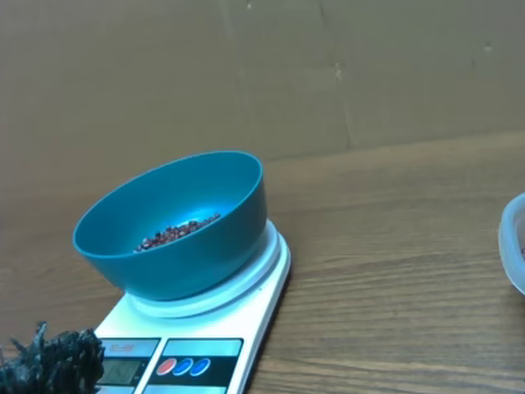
[request] Tool tip moves 41cm along its heading. Still short of the white scale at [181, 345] afterwards?
Options: No | Yes
[reply] No
[request] how far left-right is the blue bowl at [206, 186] relative to the hand
Options: right: 12.1cm | left: 12.1cm
[reply] left: 12.1cm
[request] If we only count the gripper's forward direction, how far is the blue bowl from the fingertips?
Options: 155.4cm | 35.3cm | 74.1cm
[reply] 35.3cm
[request] The white scale, left of the hand or right of it?
Options: right | left
[reply] left
